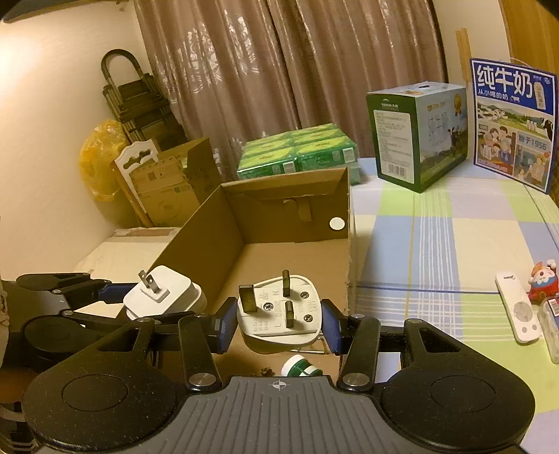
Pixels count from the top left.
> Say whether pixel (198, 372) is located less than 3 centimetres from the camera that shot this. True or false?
false
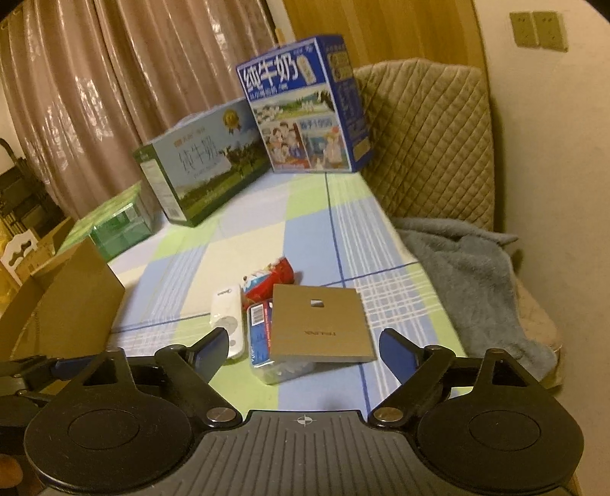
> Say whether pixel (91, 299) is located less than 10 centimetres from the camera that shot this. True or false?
false
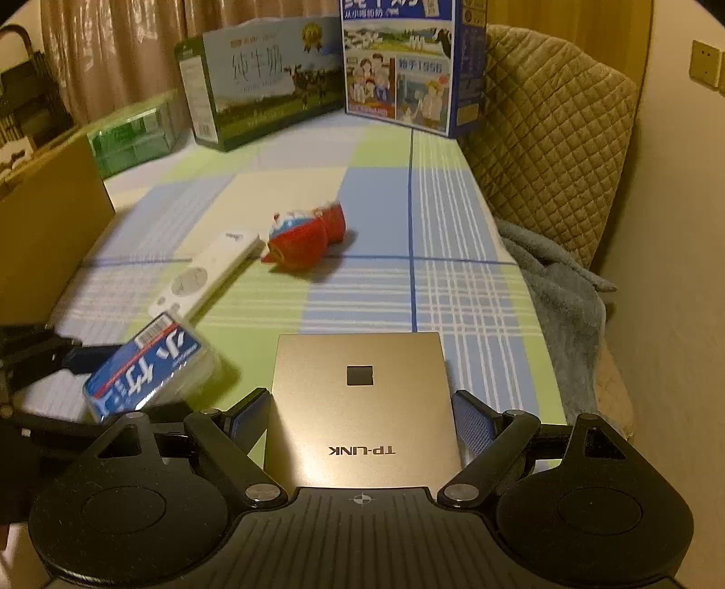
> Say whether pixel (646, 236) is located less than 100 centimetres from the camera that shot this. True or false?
true
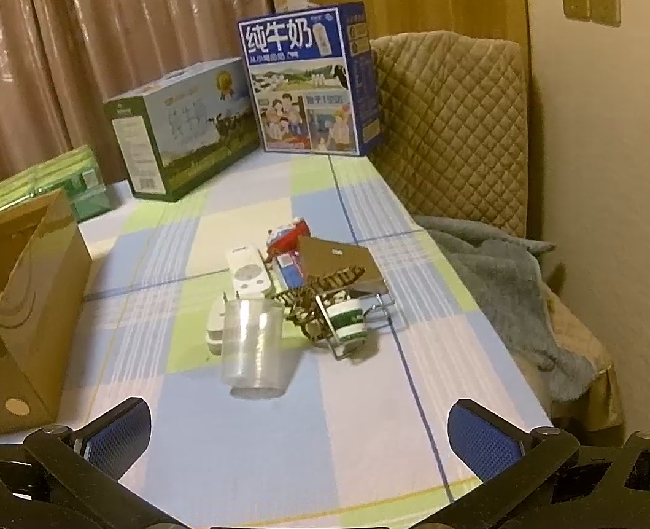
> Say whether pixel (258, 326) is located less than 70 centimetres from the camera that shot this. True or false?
true
